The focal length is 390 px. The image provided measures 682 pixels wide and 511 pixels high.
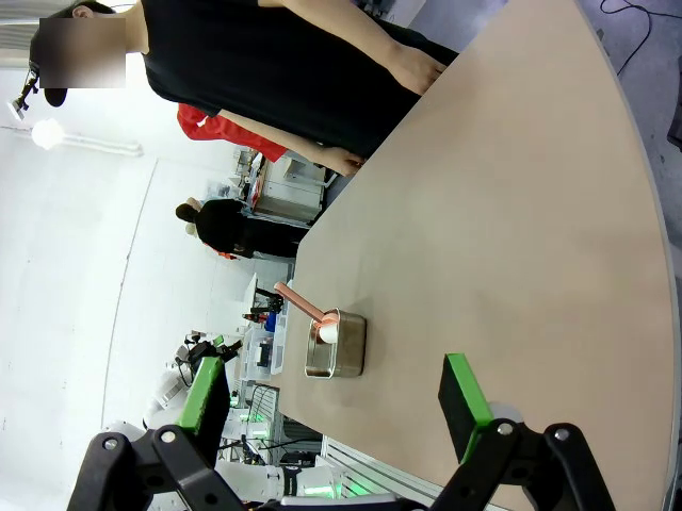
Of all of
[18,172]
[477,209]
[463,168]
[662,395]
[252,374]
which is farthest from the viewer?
[18,172]

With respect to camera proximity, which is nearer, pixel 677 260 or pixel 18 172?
pixel 677 260

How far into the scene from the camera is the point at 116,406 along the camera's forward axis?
4.373m

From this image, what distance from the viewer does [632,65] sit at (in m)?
0.969

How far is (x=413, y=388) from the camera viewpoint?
0.486m

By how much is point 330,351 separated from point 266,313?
1970 mm

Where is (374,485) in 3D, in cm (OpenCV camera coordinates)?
(7.4, 52.2, 79.0)

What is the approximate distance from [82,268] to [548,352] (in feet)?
18.539

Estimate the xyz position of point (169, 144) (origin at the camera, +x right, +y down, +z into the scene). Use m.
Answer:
(-2.488, -1.683, 5.029)

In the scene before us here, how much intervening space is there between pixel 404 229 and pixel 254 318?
2244 mm

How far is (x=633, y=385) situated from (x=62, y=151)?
21.172 ft

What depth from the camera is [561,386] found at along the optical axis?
27.3 cm

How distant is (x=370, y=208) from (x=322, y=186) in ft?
13.654

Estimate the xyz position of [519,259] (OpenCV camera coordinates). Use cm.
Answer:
(17.5, -0.2, 35.5)

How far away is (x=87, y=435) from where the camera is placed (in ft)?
13.502

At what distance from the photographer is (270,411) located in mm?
2103

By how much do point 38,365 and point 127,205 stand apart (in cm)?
264.6

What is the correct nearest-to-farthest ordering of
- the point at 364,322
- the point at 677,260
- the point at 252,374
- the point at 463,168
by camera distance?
the point at 463,168 → the point at 364,322 → the point at 677,260 → the point at 252,374

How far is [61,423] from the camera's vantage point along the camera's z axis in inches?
157.73

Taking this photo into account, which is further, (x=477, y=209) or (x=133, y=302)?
(x=133, y=302)

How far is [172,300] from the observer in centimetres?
491.8

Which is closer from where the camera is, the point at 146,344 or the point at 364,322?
the point at 364,322

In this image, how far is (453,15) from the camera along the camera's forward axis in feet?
7.551
